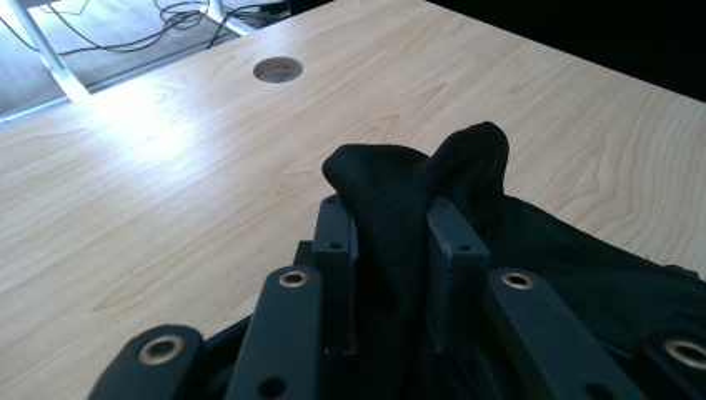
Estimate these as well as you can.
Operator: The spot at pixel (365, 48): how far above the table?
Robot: Its height is 0.0 centimeters.
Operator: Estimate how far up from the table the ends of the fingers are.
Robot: The tips are 10.2 centimeters up.
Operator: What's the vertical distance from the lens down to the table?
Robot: The camera is at 19.3 centimeters.
